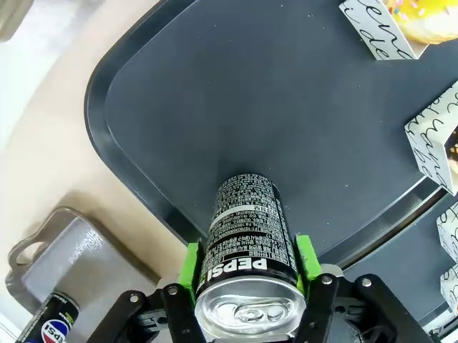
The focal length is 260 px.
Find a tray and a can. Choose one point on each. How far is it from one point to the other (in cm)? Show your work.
Tray: at (215, 89), depth ≈ 17.5 cm
Can: at (248, 294), depth ≈ 9.7 cm
Gap across the image ≈ 11.3 cm
Depth gap = 17.5 − 9.7 = 7.8 cm
Total distance = √(gap across the image² + depth gap²) = √(11.3² + 7.8²) = 13.7 cm
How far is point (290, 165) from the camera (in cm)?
19.9
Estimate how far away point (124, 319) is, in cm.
8.3
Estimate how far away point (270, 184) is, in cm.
18.4
